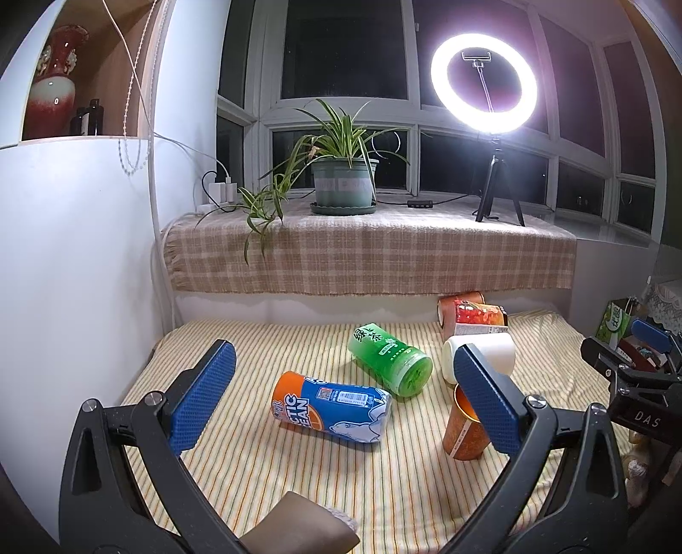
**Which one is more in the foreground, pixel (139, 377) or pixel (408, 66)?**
pixel (139, 377)

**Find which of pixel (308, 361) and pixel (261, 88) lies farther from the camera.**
pixel (261, 88)

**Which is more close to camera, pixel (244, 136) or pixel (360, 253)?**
pixel (360, 253)

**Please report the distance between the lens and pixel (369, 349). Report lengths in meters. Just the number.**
0.354

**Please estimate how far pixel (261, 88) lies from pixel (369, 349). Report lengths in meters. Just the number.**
1.241

